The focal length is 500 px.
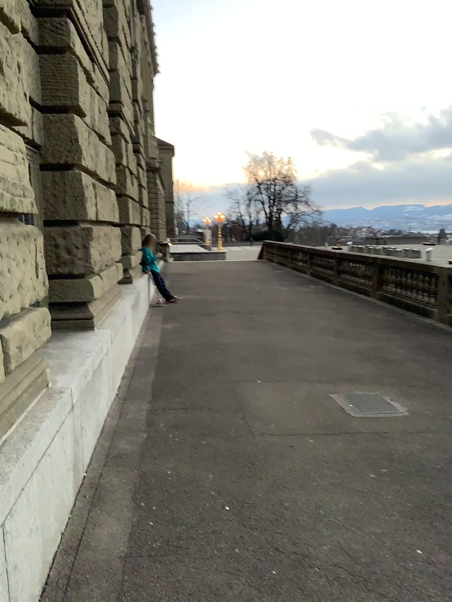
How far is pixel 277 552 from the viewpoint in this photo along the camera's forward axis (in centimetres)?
267

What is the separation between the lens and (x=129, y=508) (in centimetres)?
306

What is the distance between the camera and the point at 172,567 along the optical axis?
2551mm

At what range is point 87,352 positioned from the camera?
13.5 feet

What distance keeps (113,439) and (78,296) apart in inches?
57.0

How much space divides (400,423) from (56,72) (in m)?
4.45

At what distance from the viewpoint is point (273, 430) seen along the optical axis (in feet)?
14.0

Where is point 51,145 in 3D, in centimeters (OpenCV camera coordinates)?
(-155, -133, 449)

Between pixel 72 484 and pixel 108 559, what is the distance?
19.9 inches

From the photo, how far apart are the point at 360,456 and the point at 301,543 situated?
1.23 m

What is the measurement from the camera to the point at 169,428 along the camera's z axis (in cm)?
425

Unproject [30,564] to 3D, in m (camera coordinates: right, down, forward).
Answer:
(-0.84, 1.17, 2.18)

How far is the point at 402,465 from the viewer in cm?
369

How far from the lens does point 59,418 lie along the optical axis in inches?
106

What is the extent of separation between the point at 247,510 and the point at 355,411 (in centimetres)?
200

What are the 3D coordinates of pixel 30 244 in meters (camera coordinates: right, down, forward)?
(-1.05, -0.27, 2.70)

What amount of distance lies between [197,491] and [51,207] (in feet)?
9.23

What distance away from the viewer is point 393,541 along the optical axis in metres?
2.79
